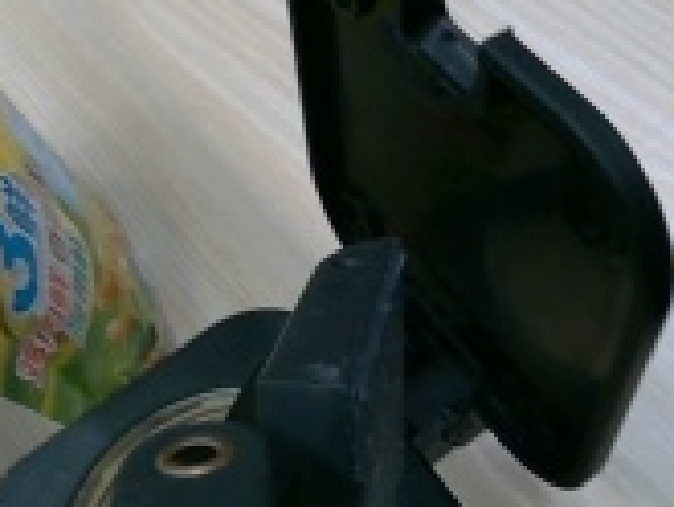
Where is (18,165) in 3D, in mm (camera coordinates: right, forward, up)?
(-66, 202, 19)

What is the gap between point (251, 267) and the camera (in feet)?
0.930

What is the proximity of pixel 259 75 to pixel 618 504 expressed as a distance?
7.54 inches

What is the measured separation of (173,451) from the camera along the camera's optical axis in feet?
0.241

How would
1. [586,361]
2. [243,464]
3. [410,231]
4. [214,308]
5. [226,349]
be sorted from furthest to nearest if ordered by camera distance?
[214,308] → [226,349] → [410,231] → [586,361] → [243,464]

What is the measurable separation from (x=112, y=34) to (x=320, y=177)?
0.713 ft

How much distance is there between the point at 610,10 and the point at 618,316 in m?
0.238

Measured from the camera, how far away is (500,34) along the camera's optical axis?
92 mm

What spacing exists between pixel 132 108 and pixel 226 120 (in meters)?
0.036

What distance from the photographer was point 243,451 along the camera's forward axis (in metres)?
0.072

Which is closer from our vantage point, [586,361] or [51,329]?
[586,361]

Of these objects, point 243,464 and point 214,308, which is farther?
point 214,308

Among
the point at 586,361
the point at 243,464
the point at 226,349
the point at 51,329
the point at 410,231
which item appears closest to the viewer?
the point at 243,464

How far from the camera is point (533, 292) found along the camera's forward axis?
0.111 meters

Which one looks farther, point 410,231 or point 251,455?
point 410,231

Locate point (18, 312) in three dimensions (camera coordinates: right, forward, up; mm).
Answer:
(-61, 187, -12)

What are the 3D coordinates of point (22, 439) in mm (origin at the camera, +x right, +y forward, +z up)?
(-88, 273, -53)

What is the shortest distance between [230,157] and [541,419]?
0.653 ft

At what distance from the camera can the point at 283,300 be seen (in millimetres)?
275

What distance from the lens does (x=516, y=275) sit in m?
0.113

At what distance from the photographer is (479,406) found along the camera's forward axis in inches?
5.82

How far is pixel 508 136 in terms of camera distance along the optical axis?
3.81 inches
